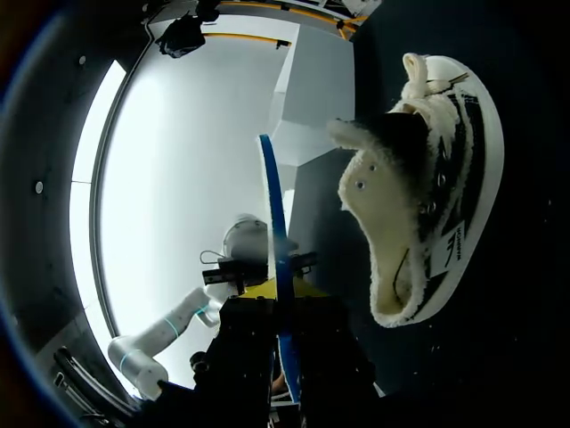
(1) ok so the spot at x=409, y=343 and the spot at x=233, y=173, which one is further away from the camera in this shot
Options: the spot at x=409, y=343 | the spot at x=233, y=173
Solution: the spot at x=233, y=173
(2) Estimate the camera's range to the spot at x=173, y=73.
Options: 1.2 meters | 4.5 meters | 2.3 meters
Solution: 1.2 meters
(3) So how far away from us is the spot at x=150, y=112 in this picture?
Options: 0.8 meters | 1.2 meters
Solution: 1.2 meters
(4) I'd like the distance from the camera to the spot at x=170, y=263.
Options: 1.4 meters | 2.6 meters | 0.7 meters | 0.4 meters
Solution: 1.4 meters
